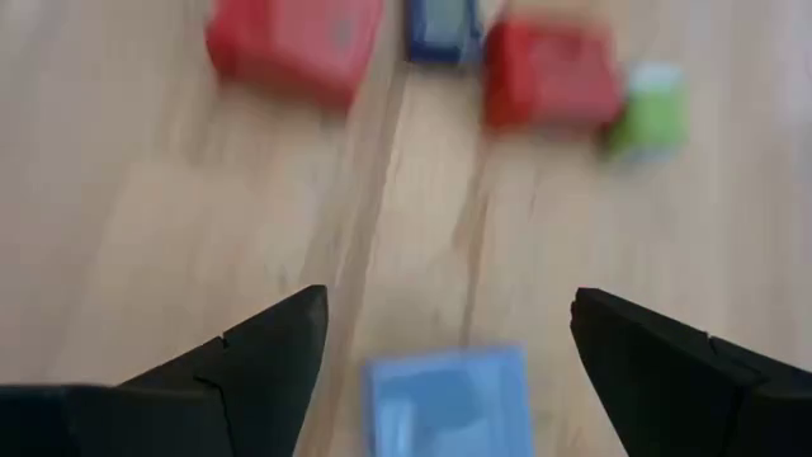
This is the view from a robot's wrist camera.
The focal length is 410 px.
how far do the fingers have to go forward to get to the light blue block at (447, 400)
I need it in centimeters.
Roughly 1.1 cm ahead of the tips.
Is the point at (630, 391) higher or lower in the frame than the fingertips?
In the frame, the point at (630, 391) appears lower than the fingertips.
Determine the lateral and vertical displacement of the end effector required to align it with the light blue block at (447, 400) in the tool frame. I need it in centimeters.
You'd move 0.2 cm to the right and 4.3 cm down.
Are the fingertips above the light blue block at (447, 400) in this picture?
Yes.
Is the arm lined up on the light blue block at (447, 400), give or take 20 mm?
no
